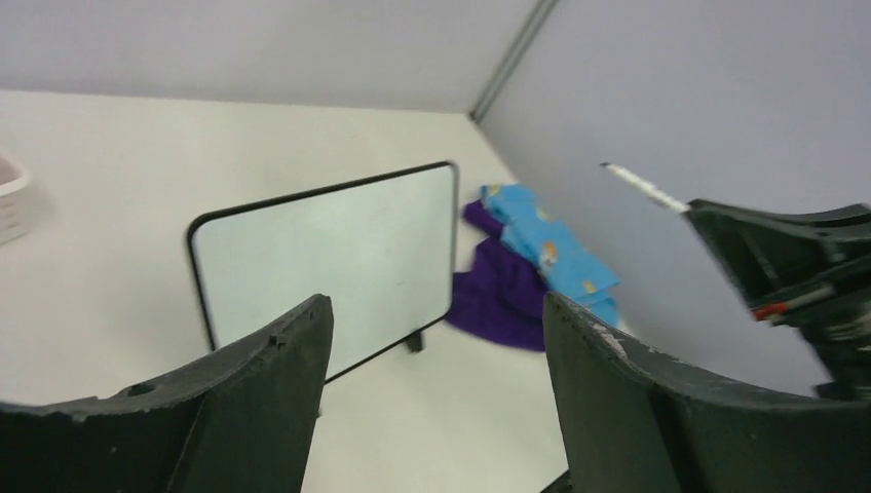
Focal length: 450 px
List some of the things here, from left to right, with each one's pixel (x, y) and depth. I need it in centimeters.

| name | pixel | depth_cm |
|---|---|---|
| white plastic basket | [14, 220] | 42.0 |
| small whiteboard | [381, 248] | 46.4 |
| purple cloth | [500, 300] | 66.8 |
| blue patterned cloth | [545, 241] | 77.9 |

